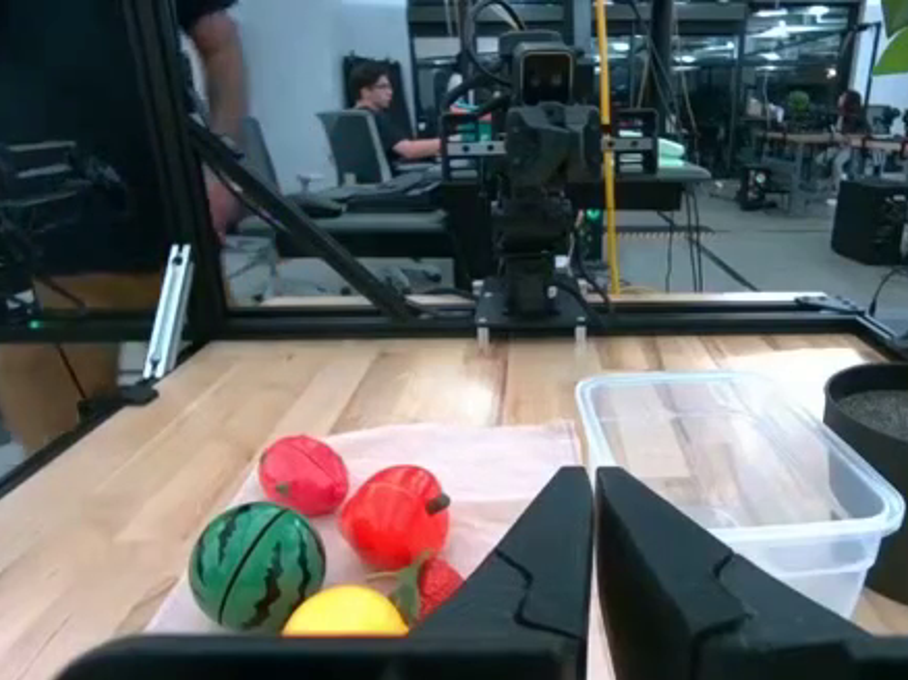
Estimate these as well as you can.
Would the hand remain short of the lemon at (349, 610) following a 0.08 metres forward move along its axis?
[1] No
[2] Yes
2
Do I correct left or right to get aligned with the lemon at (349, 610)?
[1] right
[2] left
2
